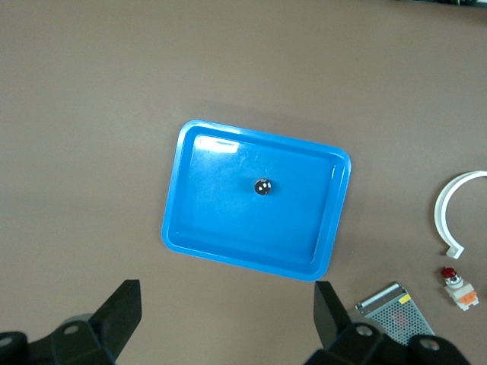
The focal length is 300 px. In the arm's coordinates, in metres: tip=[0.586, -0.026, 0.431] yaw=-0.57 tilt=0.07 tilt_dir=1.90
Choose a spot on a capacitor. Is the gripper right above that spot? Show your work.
Capacitor: pixel (262, 186)
Spot straight below the gripper: (253, 206)
Error right in the picture ≈ 0.020 m
Error up in the picture ≈ 0.044 m
Picture right, in the arm's axes = (cos(yaw), sin(yaw)) = (cos(-0.57), sin(-0.57)) = (0.842, -0.540)
Picture up, in the arm's axes = (-sin(yaw), cos(yaw)) = (0.540, 0.842)
Move = error right × picture right + error up × picture up = 0.020 × (0.842, -0.540) + 0.044 × (0.540, 0.842) = (0.041, 0.026) m
Target = tip + move = (0.586, -0.026) + (0.041, 0.026) = (0.627, 0.000) m
Length of the move = √(0.041² + 0.026²) = 0.049 m
Lined up (within 0.02 m)? 0.049 ≥ 0.02, so no
